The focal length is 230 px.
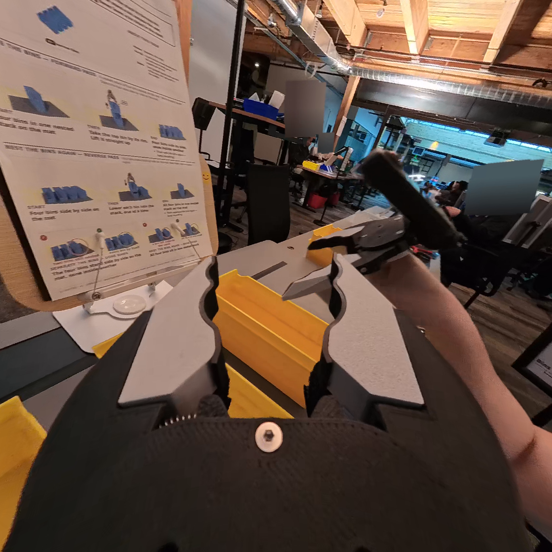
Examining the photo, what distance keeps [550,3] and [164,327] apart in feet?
19.53

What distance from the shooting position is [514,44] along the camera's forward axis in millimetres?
4040

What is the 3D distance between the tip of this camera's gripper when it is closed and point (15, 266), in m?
0.34

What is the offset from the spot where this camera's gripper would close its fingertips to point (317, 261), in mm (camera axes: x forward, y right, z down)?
(855, 183, -48)

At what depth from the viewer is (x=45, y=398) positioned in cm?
33.6

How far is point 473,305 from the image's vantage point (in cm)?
283.3

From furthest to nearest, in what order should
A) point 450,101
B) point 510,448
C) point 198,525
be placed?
point 450,101, point 510,448, point 198,525

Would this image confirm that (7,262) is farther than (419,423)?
Yes

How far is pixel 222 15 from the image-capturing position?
13.720ft

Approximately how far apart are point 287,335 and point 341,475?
1.524 ft

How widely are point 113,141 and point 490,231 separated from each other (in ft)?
7.36

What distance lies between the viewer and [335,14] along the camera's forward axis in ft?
12.85

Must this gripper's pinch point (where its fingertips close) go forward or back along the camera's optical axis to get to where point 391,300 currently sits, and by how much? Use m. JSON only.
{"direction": "forward", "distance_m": 0.118}

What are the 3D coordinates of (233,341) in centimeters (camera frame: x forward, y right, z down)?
(46.5, -8.5, 13.1)

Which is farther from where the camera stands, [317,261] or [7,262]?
[317,261]

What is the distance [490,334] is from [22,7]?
3.31 m

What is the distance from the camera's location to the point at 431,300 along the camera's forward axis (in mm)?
259

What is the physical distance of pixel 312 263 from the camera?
3.195 feet

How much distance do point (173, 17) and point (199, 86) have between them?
17.299ft

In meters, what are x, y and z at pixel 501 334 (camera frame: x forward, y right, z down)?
(2.382, 2.320, 0.602)

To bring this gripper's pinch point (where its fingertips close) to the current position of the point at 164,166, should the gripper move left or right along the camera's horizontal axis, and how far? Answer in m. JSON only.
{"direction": "left", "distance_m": 0.197}

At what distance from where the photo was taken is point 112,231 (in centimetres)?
35.9

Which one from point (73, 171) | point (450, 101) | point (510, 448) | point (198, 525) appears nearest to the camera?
point (198, 525)

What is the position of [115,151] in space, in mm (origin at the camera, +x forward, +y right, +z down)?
(345, -239, -186)

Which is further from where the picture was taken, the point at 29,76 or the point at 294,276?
the point at 294,276

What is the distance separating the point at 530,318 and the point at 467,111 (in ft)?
14.73

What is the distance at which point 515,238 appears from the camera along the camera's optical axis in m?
1.50
